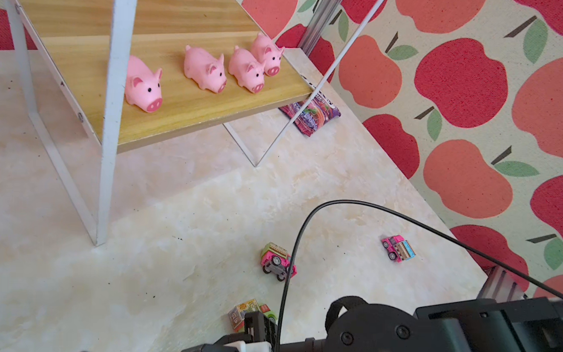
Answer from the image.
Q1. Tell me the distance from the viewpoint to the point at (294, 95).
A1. It's roughly 386 millimetres from the lens.

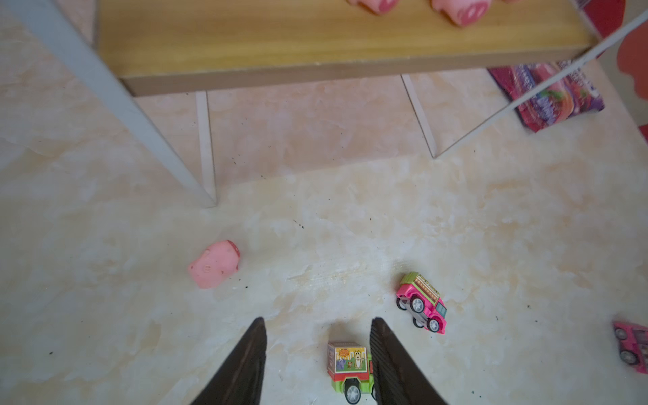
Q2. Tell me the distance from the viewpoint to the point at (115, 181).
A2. It's roughly 233 millimetres from the lens.

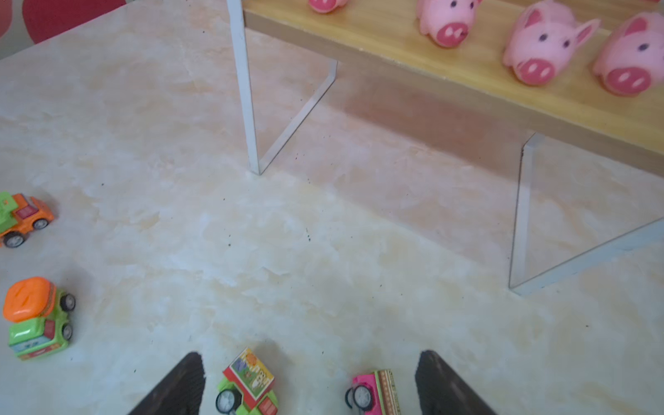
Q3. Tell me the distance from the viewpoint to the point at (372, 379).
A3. It's roughly 202 millimetres from the lens.

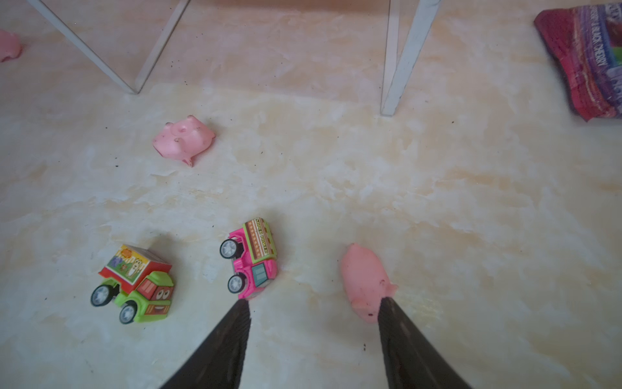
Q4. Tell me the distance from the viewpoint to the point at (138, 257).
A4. It's roughly 159 millimetres from the lens.

